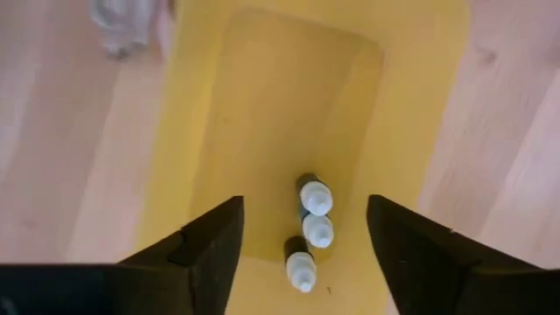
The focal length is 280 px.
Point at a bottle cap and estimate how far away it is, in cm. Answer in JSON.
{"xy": [318, 224], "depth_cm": 16.4}
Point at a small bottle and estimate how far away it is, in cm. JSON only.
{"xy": [300, 262], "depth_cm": 17.1}
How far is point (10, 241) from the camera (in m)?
0.18
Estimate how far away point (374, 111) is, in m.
0.19
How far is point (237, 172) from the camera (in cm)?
19.1
